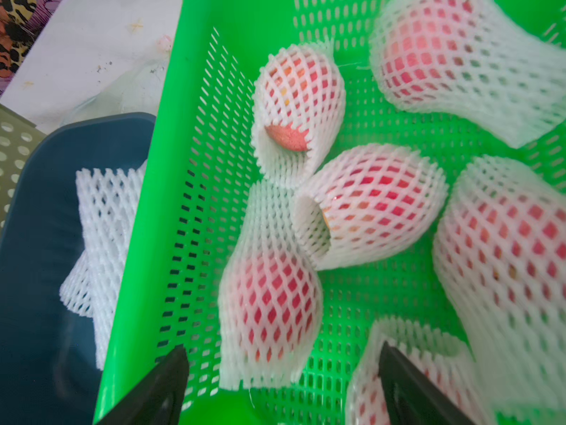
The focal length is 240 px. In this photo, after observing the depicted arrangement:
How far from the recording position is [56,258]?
0.238 meters

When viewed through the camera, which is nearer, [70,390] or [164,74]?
[70,390]

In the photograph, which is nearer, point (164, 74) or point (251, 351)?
point (251, 351)

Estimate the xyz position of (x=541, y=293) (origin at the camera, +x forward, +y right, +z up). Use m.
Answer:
(0.100, 0.111, -0.032)

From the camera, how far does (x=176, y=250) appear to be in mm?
144

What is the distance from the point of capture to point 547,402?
87 mm

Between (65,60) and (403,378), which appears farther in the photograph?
(65,60)

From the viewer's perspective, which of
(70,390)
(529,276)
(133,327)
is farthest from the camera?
(70,390)

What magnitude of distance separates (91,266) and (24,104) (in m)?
0.358

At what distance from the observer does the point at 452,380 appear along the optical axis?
4.23 inches

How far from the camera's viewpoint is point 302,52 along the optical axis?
17.0 centimetres

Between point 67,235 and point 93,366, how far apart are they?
0.126m

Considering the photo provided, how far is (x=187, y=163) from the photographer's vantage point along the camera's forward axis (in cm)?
15.6

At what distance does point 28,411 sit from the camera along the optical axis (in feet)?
0.619

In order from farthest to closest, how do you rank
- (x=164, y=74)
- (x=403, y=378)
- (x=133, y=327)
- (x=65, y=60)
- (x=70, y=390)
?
(x=65, y=60), (x=164, y=74), (x=70, y=390), (x=133, y=327), (x=403, y=378)

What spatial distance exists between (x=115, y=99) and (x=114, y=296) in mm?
264

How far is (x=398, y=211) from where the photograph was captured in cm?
13.3

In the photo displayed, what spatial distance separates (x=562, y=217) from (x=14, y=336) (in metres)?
0.386

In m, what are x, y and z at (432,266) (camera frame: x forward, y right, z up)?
(0.173, 0.110, -0.037)

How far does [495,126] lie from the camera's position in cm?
14.6

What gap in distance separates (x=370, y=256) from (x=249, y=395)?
13.9cm

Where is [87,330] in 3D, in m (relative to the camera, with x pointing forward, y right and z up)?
(0.233, -0.195, -0.110)

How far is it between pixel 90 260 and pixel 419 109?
0.269 metres
